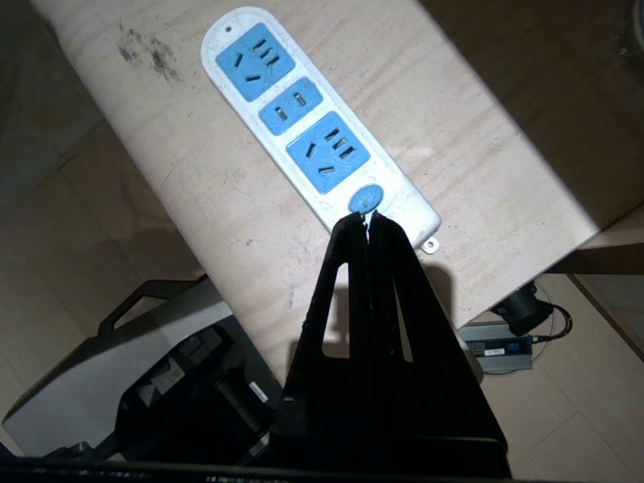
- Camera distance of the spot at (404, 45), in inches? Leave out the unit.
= 9.8
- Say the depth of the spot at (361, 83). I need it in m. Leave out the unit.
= 0.249
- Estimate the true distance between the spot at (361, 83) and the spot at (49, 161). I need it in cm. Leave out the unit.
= 113.5
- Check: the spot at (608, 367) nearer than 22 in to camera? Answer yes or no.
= No
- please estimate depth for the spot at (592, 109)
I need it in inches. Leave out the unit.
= 9.1
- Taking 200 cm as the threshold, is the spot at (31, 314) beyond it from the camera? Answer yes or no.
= No
